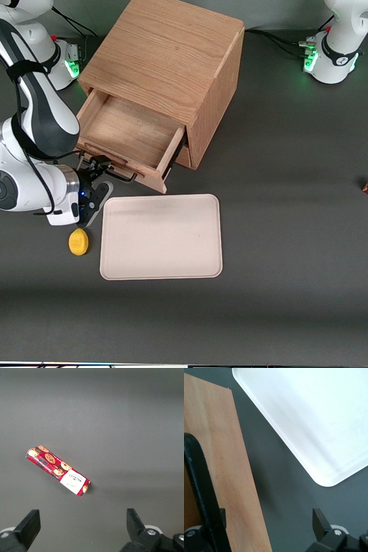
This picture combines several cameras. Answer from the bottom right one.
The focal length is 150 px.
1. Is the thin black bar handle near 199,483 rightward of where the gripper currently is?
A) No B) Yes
A
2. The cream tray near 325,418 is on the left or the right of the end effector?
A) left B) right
B
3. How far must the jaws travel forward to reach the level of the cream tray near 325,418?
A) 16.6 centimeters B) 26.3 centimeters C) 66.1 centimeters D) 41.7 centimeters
A
